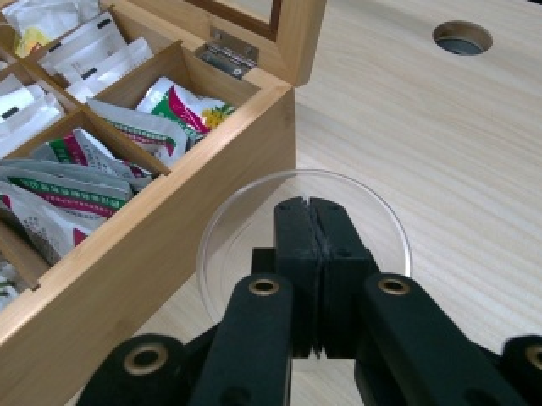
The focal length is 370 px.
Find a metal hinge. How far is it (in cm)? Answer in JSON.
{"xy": [227, 54], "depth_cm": 21.2}
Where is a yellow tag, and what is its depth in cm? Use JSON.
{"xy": [33, 39], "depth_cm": 24.8}
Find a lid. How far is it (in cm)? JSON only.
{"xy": [275, 24], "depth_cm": 18.6}
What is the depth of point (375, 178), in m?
0.25
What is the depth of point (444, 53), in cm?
31.3
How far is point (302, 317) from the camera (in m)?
0.08
